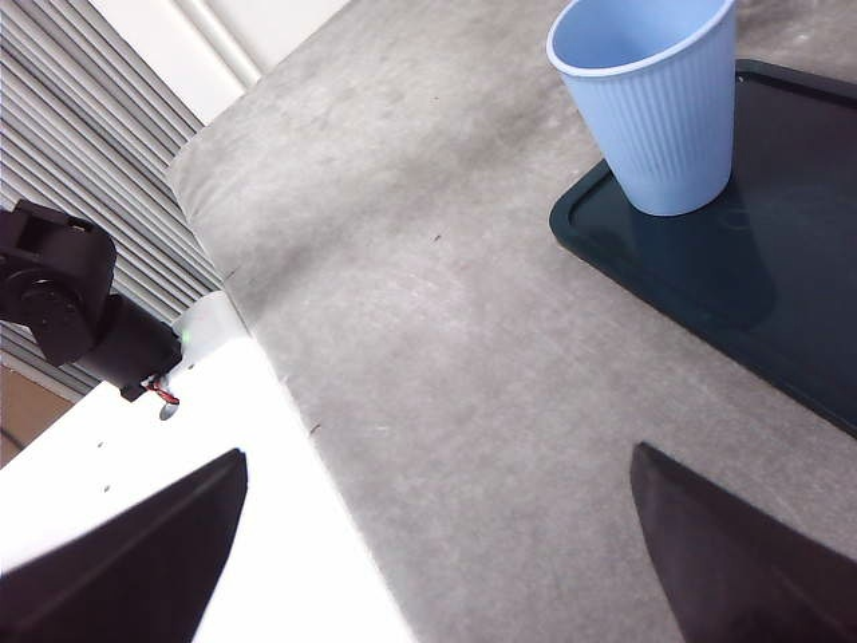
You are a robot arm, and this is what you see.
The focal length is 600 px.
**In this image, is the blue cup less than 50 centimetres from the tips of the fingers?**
yes

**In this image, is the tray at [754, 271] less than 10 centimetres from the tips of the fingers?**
no

